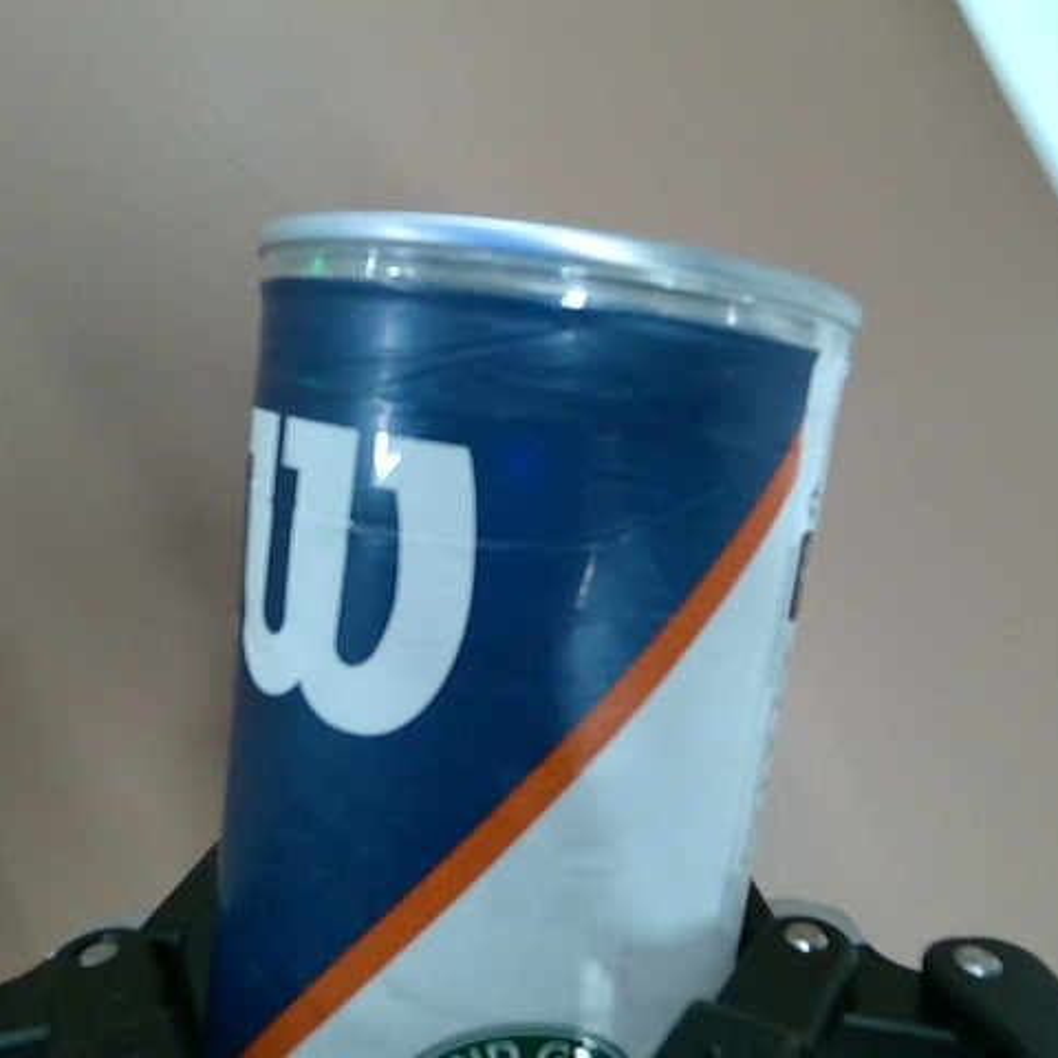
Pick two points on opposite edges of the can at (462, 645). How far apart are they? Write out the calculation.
True size ≈ 6.5 cm
Opposite edges: (240, 630), (783, 669)
Apparent size = sqrt((783 - 240)^2 + (669 - 630)^2) = 544 px
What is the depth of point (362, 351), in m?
0.09
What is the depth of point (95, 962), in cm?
10.7
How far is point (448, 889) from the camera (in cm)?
8.9
